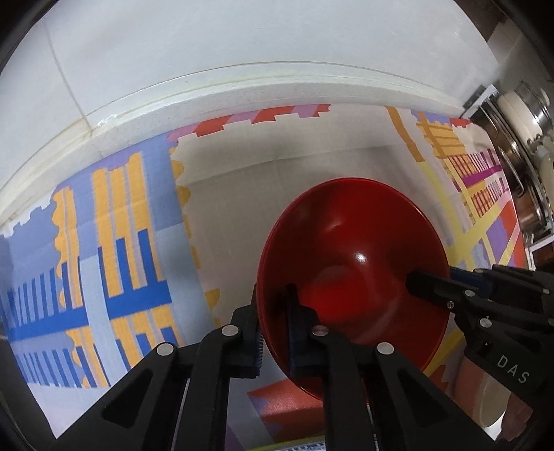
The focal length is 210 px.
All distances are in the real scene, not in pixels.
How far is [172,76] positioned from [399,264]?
237 mm

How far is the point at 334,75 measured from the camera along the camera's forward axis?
186 millimetres

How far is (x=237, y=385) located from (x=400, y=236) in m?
0.15

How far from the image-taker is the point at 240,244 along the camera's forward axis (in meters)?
0.16

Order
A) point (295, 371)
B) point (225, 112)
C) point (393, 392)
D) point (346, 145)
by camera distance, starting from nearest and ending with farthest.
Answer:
point (393, 392) → point (295, 371) → point (225, 112) → point (346, 145)

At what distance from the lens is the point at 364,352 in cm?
6.5

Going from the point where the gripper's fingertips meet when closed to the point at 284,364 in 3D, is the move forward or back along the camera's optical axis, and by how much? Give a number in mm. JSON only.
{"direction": "back", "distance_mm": 54}

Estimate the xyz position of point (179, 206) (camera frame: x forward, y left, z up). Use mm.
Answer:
(158, 76, 24)

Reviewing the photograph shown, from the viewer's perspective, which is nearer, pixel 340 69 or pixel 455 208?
pixel 340 69

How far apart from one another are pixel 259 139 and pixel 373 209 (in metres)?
0.12

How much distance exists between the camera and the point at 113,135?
139 millimetres

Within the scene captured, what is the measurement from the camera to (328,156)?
191mm

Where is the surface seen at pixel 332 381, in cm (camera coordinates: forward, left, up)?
(5.0, -1.7, -4.3)

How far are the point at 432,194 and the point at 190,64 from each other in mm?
297

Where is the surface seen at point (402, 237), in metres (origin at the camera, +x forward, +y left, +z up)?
(0.123, -0.085, -0.001)

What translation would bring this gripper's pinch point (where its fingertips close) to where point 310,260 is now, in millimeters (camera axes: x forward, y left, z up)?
(6, -24, 19)

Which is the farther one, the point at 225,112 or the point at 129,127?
the point at 225,112

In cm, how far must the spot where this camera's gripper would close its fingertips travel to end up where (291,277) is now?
1.5

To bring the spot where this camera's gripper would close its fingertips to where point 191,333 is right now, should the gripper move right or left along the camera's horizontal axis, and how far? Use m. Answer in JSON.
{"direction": "left", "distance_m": 0.058}

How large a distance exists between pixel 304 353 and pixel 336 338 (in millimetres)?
13

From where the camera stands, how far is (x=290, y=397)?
123 mm

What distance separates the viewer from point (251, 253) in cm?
15.5

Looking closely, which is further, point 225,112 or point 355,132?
point 355,132

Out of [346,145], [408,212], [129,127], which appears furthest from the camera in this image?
[346,145]

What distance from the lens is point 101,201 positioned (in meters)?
0.14

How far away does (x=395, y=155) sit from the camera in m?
0.21
